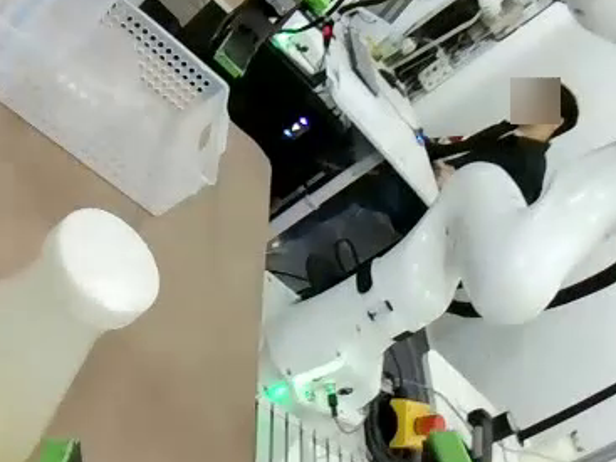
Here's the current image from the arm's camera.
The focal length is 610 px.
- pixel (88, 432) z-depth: 377 mm.
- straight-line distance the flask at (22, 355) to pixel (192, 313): 296 mm.
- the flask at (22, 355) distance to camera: 247 mm.
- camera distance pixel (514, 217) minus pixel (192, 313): 155 mm.
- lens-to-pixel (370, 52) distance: 2755 mm.
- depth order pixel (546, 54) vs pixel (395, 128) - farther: Pixel (546, 54).
